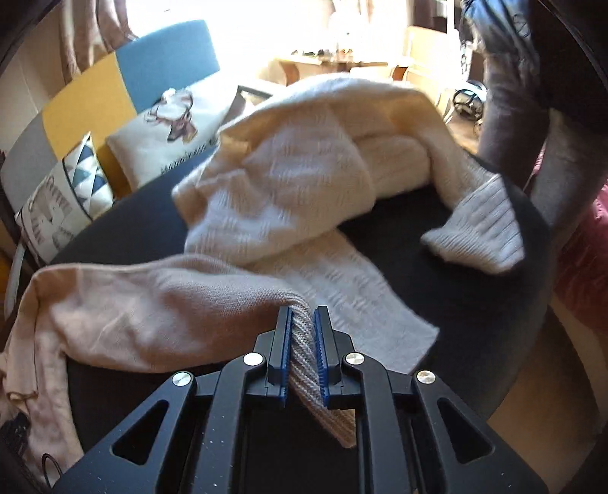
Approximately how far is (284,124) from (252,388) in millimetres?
197

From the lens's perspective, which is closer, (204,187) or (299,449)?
(299,449)

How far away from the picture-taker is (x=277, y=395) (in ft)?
0.211

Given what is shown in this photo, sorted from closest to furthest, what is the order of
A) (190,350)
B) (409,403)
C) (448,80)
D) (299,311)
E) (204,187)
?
(409,403) → (299,311) → (190,350) → (204,187) → (448,80)

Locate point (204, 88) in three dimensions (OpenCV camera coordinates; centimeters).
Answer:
(-36.9, -64.3, 67.6)

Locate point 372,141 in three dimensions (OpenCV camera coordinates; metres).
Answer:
(0.068, -0.107, 0.196)

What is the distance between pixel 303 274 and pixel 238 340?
0.235 feet

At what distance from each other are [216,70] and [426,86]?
4.950ft

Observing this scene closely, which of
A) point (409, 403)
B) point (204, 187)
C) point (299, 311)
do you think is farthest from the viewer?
point (204, 187)

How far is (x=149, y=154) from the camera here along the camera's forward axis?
57.8 cm

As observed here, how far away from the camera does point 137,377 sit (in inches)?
6.10

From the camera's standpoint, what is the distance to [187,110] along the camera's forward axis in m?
0.631

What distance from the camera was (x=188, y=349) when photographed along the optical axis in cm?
14.1

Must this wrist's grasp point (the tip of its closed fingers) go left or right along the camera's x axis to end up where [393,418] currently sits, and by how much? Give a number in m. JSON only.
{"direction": "right", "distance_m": 0.024}

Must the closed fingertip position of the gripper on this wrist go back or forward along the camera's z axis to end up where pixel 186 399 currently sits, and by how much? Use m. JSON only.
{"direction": "back", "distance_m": 0.073}

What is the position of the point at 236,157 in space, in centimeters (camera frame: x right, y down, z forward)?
(-5.8, -8.9, 19.3)

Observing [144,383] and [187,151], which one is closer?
[144,383]

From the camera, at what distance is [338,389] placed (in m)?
0.067

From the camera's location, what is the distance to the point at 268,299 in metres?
0.124

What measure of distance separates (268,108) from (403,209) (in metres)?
0.164

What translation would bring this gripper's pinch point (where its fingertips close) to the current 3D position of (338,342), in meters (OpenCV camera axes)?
(0.014, -0.001, -0.040)

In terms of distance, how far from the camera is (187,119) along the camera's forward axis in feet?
2.047

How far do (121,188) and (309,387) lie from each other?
877 millimetres

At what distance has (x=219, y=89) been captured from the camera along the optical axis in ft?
2.334

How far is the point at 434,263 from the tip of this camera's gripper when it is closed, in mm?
139

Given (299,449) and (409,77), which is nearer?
(299,449)

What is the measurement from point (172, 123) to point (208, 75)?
0.277 meters
